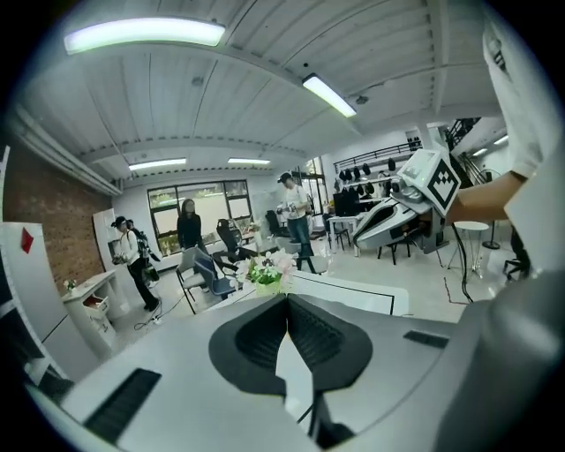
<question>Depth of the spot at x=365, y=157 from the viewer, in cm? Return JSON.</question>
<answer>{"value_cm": 715.0}</answer>
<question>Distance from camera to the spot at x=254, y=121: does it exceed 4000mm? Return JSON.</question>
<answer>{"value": false}</answer>
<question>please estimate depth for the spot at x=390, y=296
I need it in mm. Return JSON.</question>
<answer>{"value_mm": 361}</answer>
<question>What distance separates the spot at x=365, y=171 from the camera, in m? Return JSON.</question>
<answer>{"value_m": 2.535}</answer>
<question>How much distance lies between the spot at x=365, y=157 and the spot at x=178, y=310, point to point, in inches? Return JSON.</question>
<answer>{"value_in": 412.1}</answer>
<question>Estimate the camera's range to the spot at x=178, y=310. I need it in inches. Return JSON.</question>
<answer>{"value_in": 61.8}</answer>
